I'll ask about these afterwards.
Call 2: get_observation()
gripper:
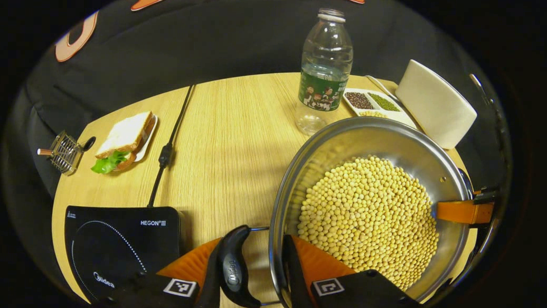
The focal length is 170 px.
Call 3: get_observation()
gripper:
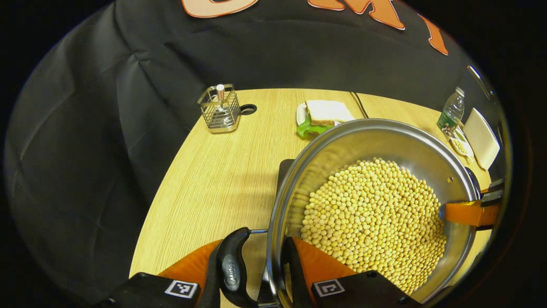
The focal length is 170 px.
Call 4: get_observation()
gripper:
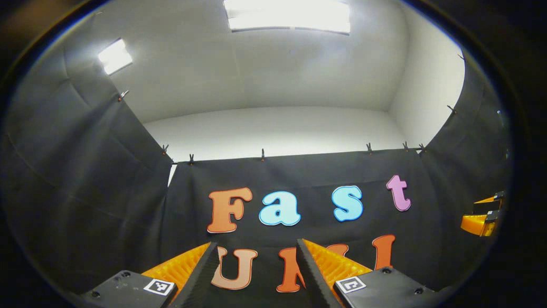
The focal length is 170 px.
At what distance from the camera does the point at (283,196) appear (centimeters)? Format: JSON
{"answer_cm": 71.2}

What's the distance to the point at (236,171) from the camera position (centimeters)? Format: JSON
{"answer_cm": 79.0}

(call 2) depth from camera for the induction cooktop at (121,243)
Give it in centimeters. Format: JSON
{"answer_cm": 10.0}

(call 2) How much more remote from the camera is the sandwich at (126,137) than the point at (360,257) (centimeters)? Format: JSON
{"answer_cm": 7.6}

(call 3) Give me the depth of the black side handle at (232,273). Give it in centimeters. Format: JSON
{"answer_cm": 8.6}

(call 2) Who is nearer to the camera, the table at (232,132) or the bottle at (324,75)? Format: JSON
{"answer": "bottle"}

